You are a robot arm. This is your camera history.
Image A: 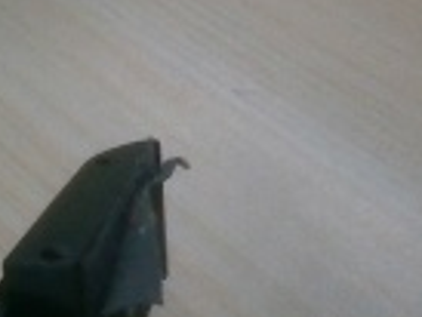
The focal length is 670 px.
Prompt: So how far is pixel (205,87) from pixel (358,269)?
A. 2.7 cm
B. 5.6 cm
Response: B

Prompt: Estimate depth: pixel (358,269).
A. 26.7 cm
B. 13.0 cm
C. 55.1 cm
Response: B

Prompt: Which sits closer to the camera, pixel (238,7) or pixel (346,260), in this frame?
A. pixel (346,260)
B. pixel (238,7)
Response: A

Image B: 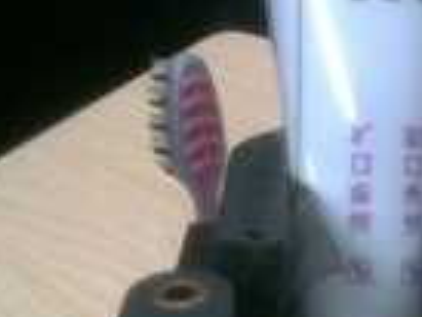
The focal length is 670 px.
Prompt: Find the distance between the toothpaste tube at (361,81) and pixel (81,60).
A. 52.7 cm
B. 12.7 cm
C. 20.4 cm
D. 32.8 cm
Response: A

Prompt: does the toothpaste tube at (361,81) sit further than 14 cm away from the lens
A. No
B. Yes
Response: A

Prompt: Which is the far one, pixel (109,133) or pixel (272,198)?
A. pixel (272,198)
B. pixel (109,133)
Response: B

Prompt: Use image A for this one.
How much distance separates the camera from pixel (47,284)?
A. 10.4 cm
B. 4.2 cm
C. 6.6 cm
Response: C

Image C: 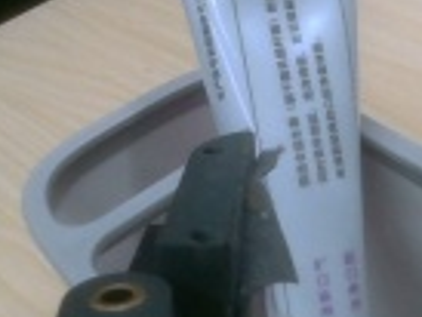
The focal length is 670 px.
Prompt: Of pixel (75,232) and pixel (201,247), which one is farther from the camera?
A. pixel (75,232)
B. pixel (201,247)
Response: A

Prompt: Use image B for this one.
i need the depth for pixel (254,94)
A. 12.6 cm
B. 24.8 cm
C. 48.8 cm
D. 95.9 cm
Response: C

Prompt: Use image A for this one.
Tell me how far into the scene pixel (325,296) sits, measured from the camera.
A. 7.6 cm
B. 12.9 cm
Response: B

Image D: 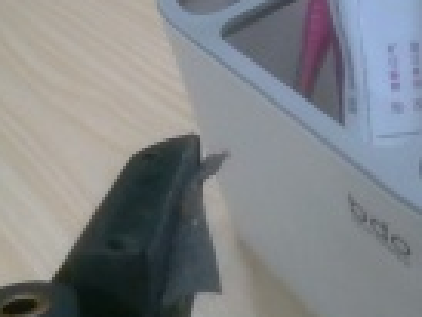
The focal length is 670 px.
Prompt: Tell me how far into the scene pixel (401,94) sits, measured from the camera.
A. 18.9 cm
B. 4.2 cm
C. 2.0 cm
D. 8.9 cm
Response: A

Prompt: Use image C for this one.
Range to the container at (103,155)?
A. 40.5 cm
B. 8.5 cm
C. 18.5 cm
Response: C

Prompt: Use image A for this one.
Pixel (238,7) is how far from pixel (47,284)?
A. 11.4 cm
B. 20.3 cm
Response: A

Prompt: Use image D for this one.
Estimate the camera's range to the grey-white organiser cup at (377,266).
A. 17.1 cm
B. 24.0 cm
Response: A

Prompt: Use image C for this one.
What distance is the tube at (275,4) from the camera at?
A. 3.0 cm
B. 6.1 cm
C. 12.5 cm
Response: C

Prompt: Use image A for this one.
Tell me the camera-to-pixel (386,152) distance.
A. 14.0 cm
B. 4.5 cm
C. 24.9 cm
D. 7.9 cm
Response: A

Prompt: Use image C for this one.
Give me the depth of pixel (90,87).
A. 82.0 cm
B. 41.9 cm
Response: B

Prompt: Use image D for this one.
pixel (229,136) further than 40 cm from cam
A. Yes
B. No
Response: B

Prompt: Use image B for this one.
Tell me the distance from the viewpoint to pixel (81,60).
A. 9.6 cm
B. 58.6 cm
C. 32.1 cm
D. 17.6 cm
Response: B

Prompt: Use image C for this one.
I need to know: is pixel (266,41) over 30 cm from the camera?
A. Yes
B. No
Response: B

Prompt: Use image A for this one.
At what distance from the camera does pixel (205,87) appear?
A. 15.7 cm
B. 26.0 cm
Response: A

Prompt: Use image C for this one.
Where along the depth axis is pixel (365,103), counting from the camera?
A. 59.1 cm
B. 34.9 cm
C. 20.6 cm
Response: B

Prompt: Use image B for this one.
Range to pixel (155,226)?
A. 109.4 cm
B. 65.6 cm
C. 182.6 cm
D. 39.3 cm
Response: D

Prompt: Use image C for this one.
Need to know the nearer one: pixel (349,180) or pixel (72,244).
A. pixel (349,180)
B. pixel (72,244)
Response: A

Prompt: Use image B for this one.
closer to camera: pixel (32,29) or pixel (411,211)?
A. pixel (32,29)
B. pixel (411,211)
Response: B

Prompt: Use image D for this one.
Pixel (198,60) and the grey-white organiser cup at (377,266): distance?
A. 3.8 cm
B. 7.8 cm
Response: B

